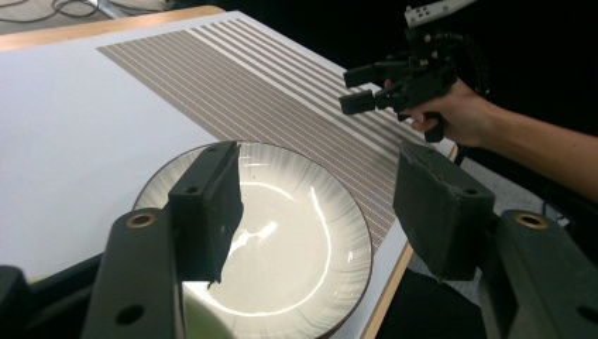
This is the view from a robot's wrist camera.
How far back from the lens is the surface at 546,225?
68 millimeters

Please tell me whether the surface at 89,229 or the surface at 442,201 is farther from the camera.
the surface at 89,229

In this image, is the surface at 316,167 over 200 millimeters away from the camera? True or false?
true

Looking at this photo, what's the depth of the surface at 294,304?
231 millimeters

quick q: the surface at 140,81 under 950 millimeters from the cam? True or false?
true

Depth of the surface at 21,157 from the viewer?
273 millimeters

